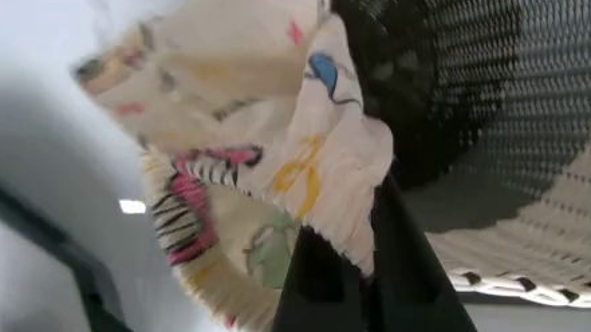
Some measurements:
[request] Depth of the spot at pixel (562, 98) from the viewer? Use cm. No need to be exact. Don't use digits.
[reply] Forty-eight centimetres.
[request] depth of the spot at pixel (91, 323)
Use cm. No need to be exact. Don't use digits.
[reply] Thirty-four centimetres.
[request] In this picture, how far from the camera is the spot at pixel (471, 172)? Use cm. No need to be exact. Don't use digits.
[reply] Fifty-two centimetres.
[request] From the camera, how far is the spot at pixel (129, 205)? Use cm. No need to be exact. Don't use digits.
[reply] Fifty-six centimetres.
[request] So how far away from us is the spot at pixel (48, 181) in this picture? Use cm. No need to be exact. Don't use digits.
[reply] Fifty-three centimetres.
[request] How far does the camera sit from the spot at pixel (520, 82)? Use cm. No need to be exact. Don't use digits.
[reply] Fifty-five centimetres.
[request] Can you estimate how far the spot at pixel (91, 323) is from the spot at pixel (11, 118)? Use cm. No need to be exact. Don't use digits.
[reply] Thirty centimetres.
